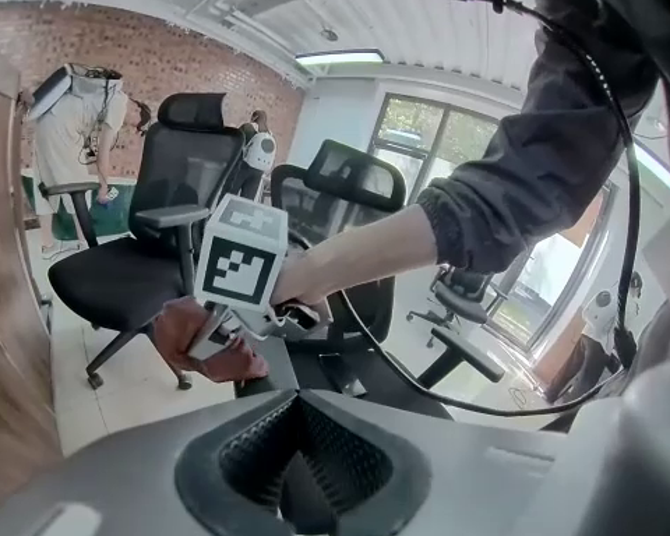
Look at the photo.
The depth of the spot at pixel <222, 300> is 0.158 metres.
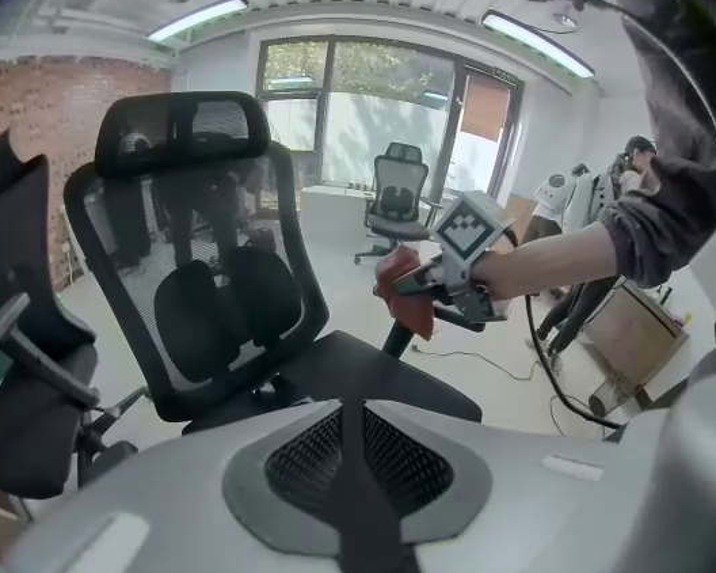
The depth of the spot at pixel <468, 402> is 0.372 metres.
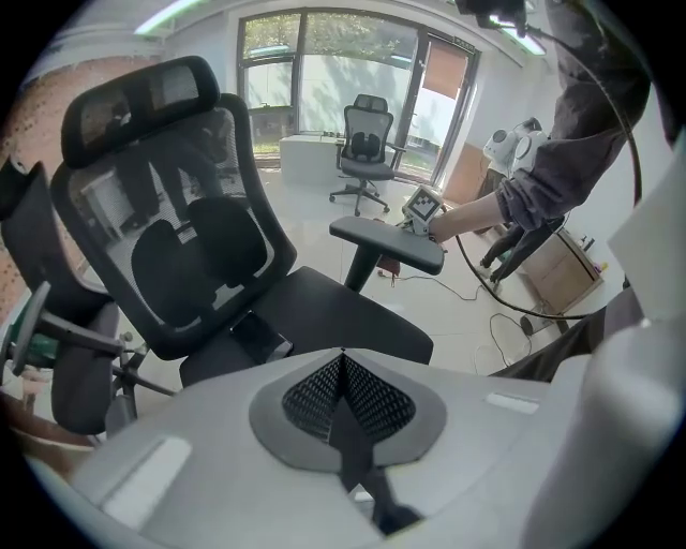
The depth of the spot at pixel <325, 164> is 1.757 metres.
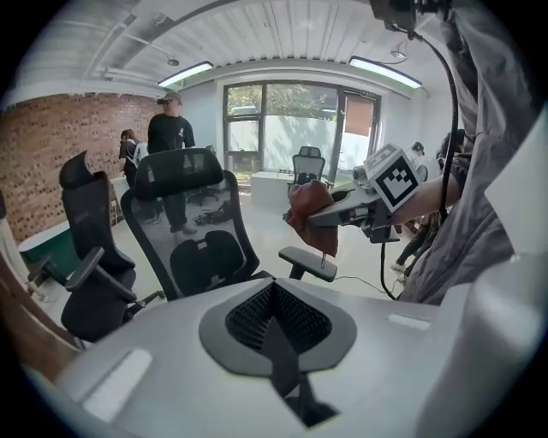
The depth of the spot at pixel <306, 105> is 2.338 metres.
